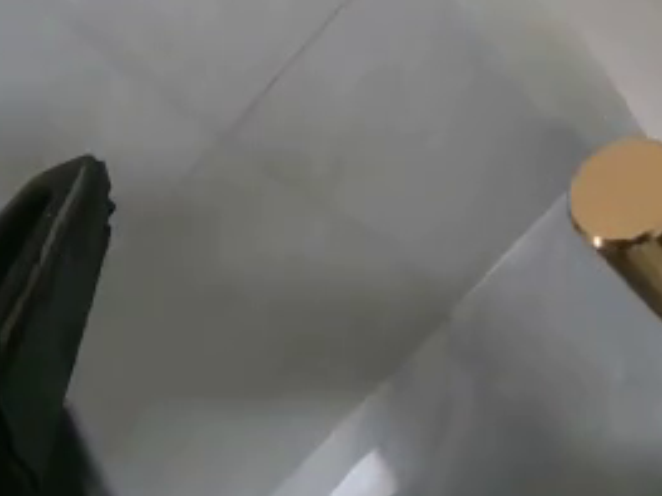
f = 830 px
From this vantage point, how far off is the spot at 315,388? Roughly is fine.
Answer: 86 cm or so.
What distance is the spot at 285,376 from the camera at? Roughly is fine.
Answer: The camera is 83 cm from the spot at 285,376.
depth of the spot at 273,167
Roughly is fine.
Answer: Estimated at 66 cm.
